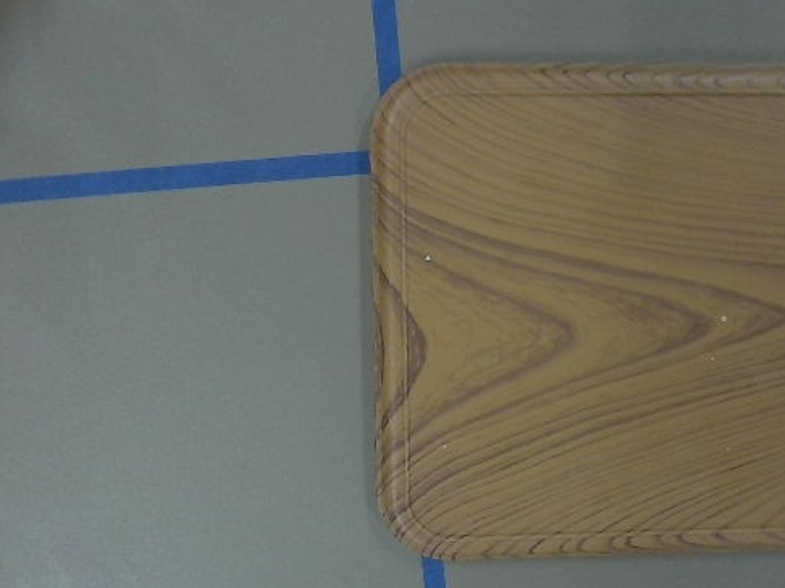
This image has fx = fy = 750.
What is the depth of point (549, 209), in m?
0.317
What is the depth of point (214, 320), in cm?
32.6
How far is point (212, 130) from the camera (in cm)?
31.9
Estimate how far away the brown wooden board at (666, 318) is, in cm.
32.8
